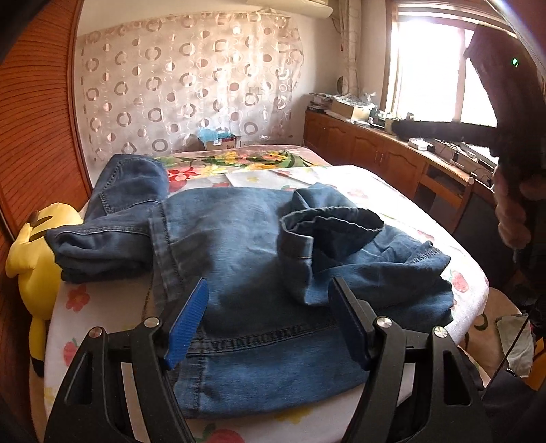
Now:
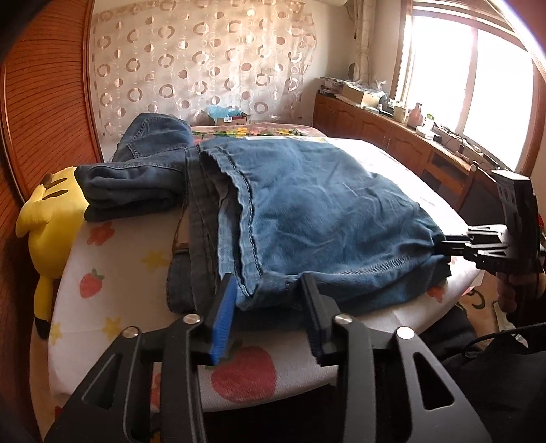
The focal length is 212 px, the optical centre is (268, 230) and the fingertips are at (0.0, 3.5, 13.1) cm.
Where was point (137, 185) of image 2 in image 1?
[102, 256]
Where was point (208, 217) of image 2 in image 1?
[174, 292]
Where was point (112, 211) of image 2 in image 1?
[85, 275]
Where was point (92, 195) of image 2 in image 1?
[62, 263]
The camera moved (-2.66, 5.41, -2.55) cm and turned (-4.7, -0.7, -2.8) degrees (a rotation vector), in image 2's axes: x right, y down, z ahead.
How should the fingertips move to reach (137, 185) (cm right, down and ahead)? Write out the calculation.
Same point in image 1: (102, 256)
Lens distortion: too large to triangulate
Depth by eye: about 19.6 cm
Right of the camera: about -14.3 cm
Down from the camera: about -5.0 cm
Offset = (right, down, depth) - fingertips = (-14.3, -5.0, 19.6) - (0.0, 3.5, 13.1) = (-14.3, -8.5, 6.5) cm
Between the fingers? no
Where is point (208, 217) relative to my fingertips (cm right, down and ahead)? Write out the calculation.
Same point in image 1: (174, 292)
Lens distortion: too large to triangulate
Depth by eye: about 18.8 cm
Right of the camera: about -5.5 cm
Down from the camera: about -1.2 cm
Offset = (right, down, depth) - fingertips = (-5.5, -1.2, 18.8) - (0.0, 3.5, 13.1) = (-5.5, -4.7, 5.7) cm
Between the fingers? no
